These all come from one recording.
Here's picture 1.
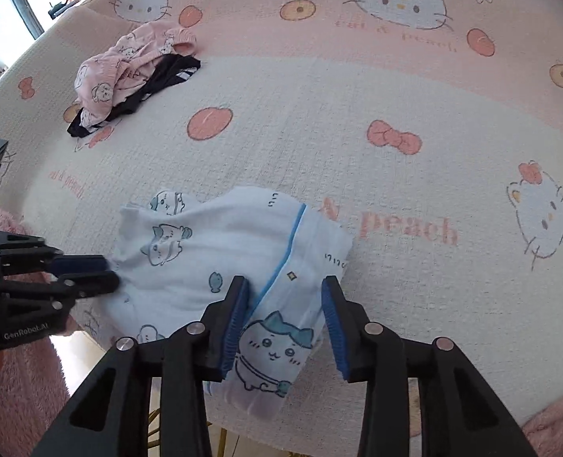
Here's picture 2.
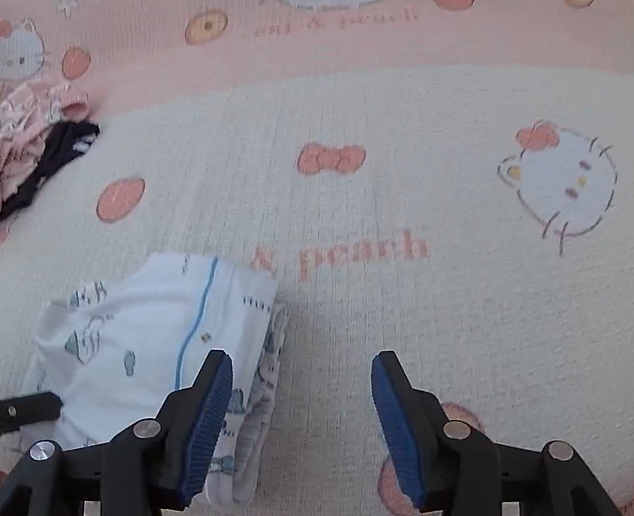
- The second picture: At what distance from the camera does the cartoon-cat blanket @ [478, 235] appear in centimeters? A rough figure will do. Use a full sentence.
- The cartoon-cat blanket @ [478, 235] appears at a camera distance of 22 cm.
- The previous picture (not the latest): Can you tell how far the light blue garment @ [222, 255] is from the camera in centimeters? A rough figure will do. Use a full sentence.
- The z-distance from the camera to the light blue garment @ [222, 255] is 14 cm.
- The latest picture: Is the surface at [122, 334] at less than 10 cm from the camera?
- No.
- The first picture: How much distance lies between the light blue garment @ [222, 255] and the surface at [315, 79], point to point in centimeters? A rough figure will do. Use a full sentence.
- Measured in 3D, the distance from the light blue garment @ [222, 255] to the surface at [315, 79] is 23 cm.
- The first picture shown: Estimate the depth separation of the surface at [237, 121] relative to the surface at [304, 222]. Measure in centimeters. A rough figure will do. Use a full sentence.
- The distance from the camera to the surface at [237, 121] exceeds that to the surface at [304, 222] by 10 cm.
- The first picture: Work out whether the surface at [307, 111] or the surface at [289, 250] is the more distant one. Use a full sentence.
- Measured from the camera, the farther of the surface at [307, 111] and the surface at [289, 250] is the surface at [307, 111].
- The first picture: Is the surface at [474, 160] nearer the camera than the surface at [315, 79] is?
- Yes.
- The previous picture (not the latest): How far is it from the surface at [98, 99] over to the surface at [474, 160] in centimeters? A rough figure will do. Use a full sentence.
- The segment joining the surface at [98, 99] and the surface at [474, 160] has a length of 48 cm.
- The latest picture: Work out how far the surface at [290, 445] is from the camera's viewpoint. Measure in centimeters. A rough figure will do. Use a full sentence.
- The scene depth at the surface at [290, 445] is 17 cm.
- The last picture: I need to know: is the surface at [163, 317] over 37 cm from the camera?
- No.
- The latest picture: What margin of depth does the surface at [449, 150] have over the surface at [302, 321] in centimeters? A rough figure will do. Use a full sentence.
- Subtracting the depth of the surface at [302, 321] from that of the surface at [449, 150] gives 6 cm.
